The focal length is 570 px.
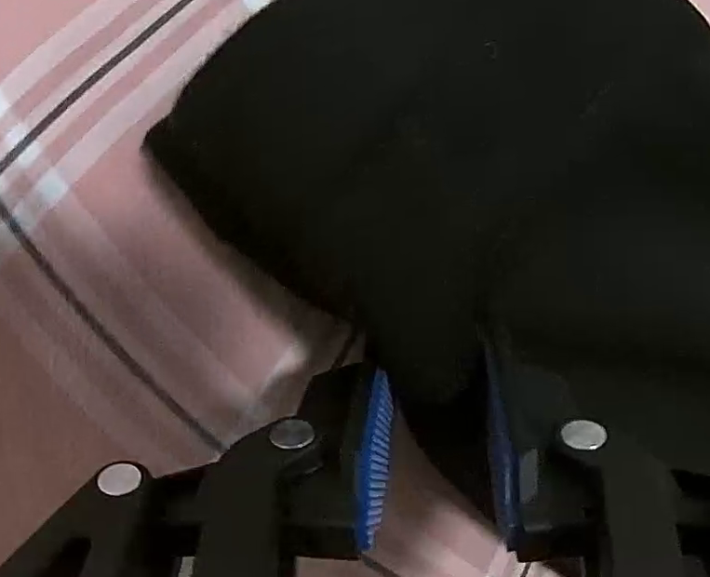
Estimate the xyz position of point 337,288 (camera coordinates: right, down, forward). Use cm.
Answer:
(-0.4, 0.0, 12.1)

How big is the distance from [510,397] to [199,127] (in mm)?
80

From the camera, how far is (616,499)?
66 mm

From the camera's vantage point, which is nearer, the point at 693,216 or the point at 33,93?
the point at 33,93

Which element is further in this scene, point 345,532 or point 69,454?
point 69,454

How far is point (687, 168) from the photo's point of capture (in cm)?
16.6

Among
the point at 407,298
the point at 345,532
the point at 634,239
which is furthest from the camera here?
the point at 634,239

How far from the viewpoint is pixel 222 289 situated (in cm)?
11.6

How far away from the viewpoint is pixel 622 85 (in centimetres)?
15.4

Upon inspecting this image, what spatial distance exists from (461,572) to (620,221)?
0.11m

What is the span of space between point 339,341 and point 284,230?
2.7 centimetres

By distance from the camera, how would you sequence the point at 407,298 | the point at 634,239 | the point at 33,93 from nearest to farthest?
the point at 33,93
the point at 407,298
the point at 634,239

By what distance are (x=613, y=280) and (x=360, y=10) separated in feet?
0.33

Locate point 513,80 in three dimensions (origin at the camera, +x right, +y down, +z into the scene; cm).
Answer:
(4.2, -5.5, 14.0)

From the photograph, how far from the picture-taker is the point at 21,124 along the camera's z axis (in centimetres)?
9.8

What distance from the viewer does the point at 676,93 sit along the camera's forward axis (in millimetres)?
163

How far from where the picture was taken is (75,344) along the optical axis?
0.10 meters

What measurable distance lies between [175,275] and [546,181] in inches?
3.79

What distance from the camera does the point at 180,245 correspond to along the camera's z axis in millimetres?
113

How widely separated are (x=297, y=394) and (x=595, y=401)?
8.4 centimetres

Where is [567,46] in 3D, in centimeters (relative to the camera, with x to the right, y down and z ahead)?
(6.2, -7.0, 14.7)

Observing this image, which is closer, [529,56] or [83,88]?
[83,88]

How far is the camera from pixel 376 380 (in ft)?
0.34
